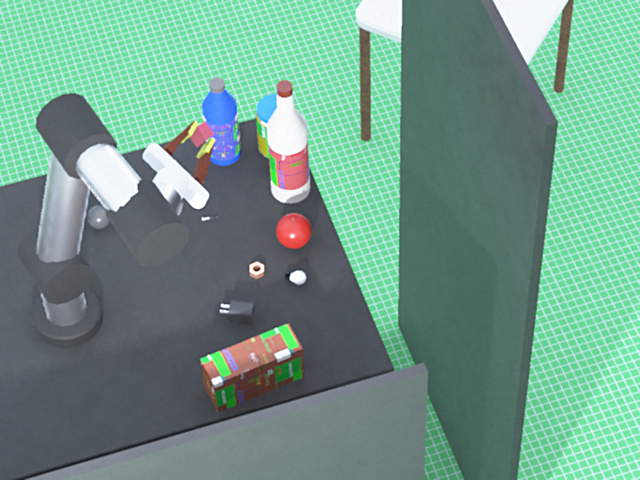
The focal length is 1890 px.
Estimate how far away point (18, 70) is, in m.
5.131
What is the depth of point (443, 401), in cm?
433.1
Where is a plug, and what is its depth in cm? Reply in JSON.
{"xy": [240, 312], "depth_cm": 348.6}
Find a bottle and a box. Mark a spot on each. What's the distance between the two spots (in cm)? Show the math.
Bottle: at (288, 148), depth ≈ 354.6 cm
Box: at (253, 367), depth ≈ 334.5 cm
Gap across the image ≈ 40.1 cm
Depth gap = 354.6 − 334.5 = 20.1 cm
Distance = √(gap across the image² + depth gap²) = √(40.1² + 20.1²) = 44.9 cm
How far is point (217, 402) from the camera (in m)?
3.374
